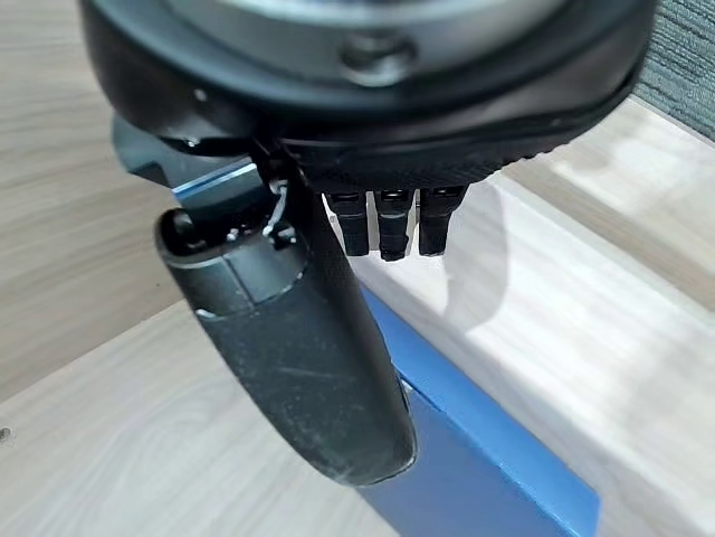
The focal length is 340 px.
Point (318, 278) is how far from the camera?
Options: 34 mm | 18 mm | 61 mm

61 mm

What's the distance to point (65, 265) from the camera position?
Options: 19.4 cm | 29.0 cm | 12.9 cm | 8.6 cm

29.0 cm

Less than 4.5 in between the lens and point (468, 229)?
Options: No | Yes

No

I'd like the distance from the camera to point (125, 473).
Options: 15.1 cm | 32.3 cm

32.3 cm

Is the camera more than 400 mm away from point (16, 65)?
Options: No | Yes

No

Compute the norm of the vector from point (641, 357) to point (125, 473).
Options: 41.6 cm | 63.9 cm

41.6 cm

